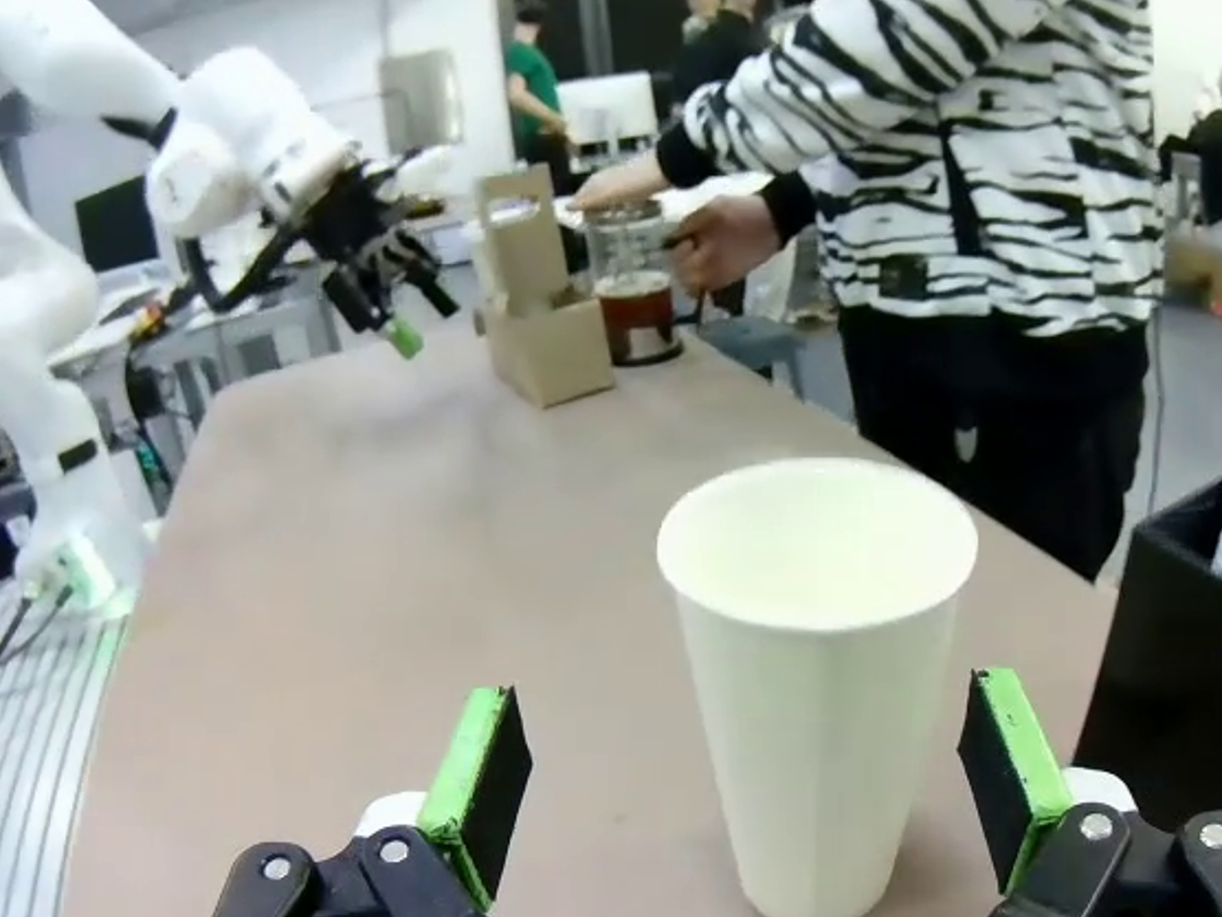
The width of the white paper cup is 7.3 centimetres.
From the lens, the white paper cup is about 26.5 centimetres away.
